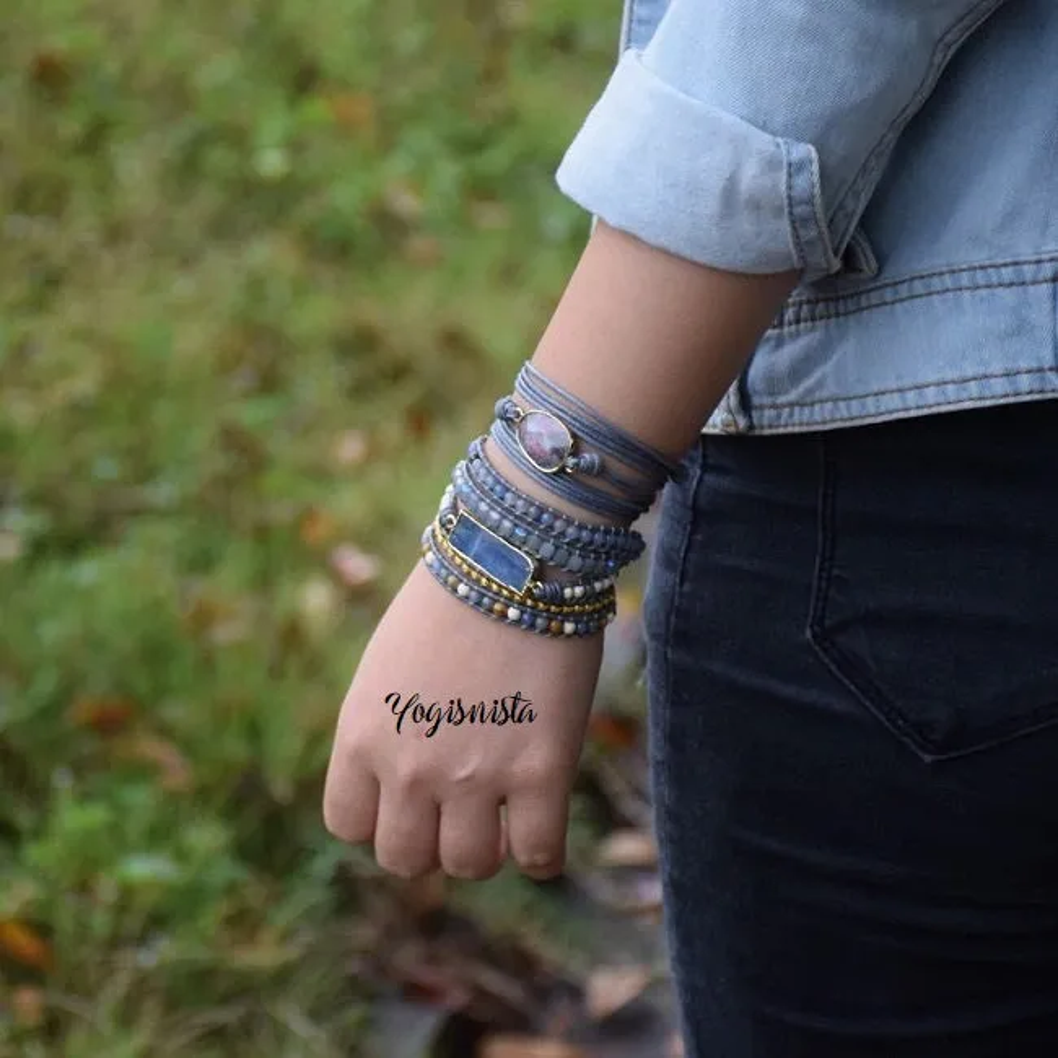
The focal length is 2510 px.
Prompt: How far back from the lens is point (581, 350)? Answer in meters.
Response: 0.796

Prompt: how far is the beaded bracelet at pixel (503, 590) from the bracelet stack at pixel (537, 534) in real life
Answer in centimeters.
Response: 2.1

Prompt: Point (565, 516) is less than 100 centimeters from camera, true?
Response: yep

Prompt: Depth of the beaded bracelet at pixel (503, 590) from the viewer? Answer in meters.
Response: 0.813

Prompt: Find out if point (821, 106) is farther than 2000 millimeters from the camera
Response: nope

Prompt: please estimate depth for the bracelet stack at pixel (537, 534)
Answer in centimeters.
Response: 81.5

